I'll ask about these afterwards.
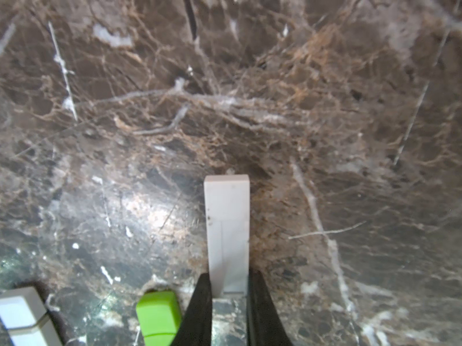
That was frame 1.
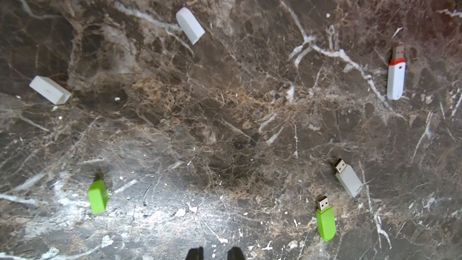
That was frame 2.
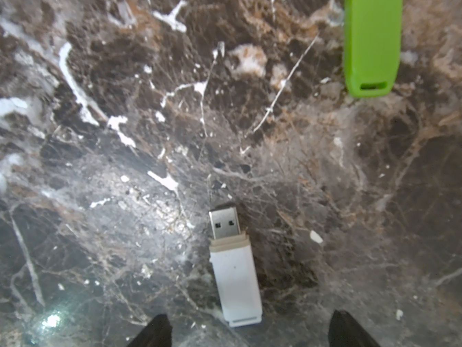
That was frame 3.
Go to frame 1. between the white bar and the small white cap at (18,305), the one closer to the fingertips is the white bar.
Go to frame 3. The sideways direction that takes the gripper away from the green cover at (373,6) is left.
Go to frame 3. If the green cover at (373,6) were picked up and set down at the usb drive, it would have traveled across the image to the left.
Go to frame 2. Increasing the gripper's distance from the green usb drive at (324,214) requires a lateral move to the left.
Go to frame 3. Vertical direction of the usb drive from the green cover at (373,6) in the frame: down
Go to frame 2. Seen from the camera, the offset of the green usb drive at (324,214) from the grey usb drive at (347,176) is 2.6 cm left, 4.2 cm down and 0.0 cm forward.
